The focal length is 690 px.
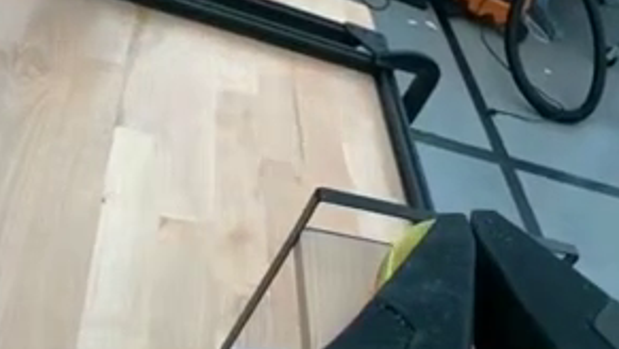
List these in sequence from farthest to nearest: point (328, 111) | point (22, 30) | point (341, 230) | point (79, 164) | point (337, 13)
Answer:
1. point (337, 13)
2. point (328, 111)
3. point (22, 30)
4. point (79, 164)
5. point (341, 230)

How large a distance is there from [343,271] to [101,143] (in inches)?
11.89

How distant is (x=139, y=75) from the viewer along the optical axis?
2.319ft

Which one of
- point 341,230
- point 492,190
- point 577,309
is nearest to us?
point 577,309

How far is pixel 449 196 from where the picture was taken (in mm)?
2259

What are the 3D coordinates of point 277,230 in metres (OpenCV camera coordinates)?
(-0.026, 0.050, 0.636)

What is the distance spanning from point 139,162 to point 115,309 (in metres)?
0.151

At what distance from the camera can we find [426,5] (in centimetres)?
321.7

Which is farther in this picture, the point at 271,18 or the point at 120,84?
the point at 271,18

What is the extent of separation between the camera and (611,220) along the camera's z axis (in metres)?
2.556

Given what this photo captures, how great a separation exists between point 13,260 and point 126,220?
0.090 m

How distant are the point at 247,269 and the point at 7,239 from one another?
0.180 meters

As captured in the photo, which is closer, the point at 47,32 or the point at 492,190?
the point at 47,32

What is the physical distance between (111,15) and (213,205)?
27.0cm

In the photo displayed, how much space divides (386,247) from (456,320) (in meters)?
0.389

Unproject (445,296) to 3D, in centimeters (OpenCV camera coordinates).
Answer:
(1.5, 1.3, 7.4)

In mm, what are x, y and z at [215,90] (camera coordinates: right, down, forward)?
(-96, -90, 740)

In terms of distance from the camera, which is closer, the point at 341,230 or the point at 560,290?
the point at 560,290

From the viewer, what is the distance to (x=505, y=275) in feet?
0.263

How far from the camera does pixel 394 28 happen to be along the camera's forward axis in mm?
2932

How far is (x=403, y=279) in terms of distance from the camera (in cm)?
8.0

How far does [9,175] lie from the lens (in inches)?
22.25

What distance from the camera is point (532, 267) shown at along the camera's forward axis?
3.21 inches
